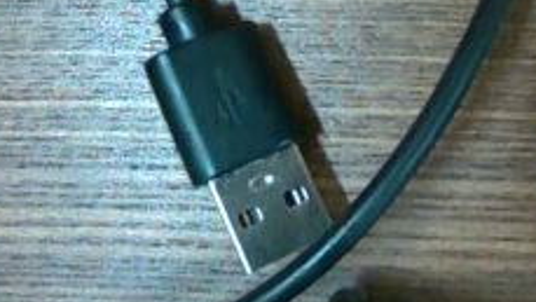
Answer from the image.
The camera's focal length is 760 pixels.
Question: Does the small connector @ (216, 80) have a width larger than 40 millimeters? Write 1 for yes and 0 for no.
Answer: 0

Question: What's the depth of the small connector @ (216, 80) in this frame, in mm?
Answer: 95 millimeters.

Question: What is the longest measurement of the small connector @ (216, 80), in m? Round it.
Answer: 0.03 meters.

